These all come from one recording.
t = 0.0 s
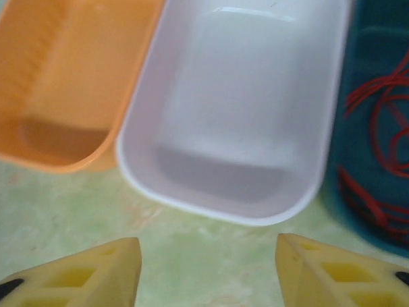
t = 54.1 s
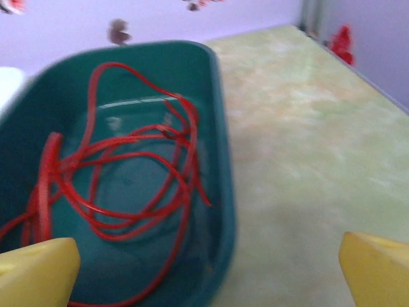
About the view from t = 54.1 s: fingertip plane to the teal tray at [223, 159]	5.3 centimeters.
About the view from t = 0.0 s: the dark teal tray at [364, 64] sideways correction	Right 16.8 centimeters.
